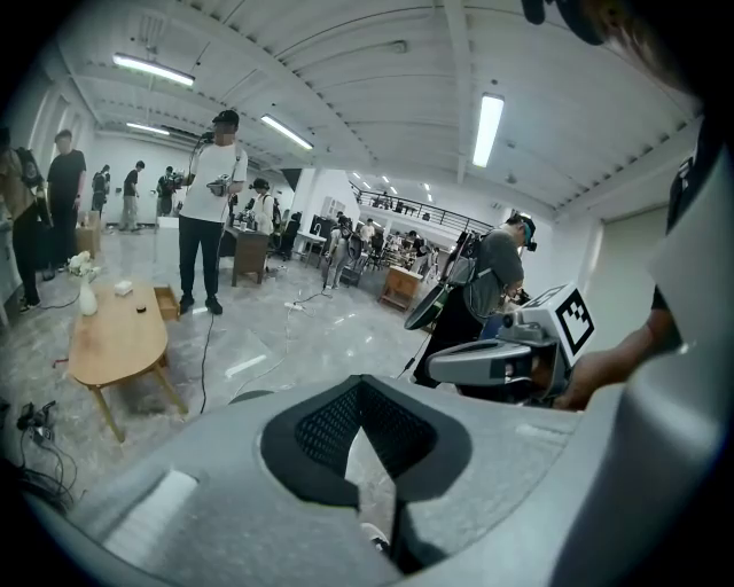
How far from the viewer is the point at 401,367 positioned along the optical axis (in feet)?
5.538

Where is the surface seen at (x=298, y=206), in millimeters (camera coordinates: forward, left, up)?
(4385, 1825, 2315)

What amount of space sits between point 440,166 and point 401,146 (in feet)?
2.713

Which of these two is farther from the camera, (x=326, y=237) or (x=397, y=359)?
(x=326, y=237)

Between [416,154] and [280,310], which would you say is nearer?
[280,310]

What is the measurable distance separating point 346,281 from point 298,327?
7.077 ft

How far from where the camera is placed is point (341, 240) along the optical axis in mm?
2995

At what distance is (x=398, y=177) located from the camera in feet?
10.613

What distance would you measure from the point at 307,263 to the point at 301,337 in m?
3.033

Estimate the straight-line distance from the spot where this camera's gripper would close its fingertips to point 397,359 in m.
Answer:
1.866

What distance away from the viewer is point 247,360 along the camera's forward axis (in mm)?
1116

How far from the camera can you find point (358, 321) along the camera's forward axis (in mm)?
2361

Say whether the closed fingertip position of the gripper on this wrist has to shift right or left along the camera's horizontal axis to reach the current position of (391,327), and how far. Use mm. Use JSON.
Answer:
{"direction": "right", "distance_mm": 397}

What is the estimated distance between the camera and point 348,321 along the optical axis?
226.8cm

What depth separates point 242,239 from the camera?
74.34 inches

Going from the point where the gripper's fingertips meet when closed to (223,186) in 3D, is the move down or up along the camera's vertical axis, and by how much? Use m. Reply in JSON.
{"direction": "up", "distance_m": 0.876}

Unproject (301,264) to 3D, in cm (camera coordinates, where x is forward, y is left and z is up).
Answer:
(417.2, 158.7, 64.6)

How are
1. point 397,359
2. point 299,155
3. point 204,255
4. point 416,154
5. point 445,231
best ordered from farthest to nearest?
1. point 445,231
2. point 299,155
3. point 416,154
4. point 397,359
5. point 204,255

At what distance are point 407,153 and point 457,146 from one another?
101.6 cm

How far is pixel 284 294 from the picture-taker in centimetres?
239.1

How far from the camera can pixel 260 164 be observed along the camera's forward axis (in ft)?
15.364

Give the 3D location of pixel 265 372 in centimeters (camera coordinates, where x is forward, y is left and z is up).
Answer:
(110.0, 72.4, -60.2)

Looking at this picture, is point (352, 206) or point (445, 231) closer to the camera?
point (445, 231)

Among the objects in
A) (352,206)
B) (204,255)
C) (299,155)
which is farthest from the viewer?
(352,206)

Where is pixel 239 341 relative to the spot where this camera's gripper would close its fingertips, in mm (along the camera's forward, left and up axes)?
(1146, 1072, -382)

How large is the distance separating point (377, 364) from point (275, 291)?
5.689 ft

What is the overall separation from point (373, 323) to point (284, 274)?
1.935 m
